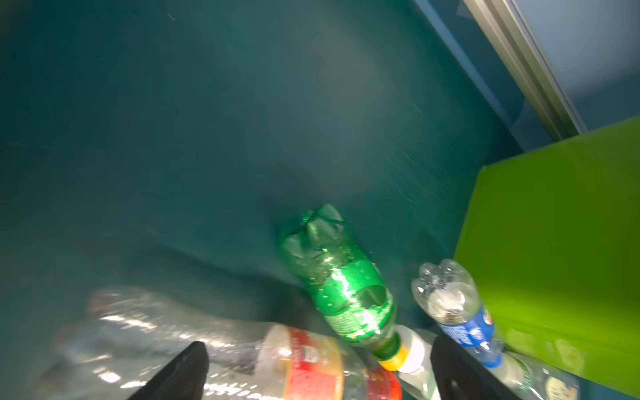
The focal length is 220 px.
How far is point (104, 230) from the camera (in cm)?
15.4
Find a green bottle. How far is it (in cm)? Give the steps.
Position in the image: (339, 283)
Edges: (319, 311), (379, 272)
Size in the image = √((379 - 319)² + (311 - 272)²) = 72 px
Actual size ≈ 6.0 cm
Depth = focal length · actual size / size in the image = 220 · 6.0 / 72 = 18.3 cm
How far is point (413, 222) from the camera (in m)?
0.29
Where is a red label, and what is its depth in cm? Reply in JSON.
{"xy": [304, 360], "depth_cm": 15.6}
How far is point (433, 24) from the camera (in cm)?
33.3
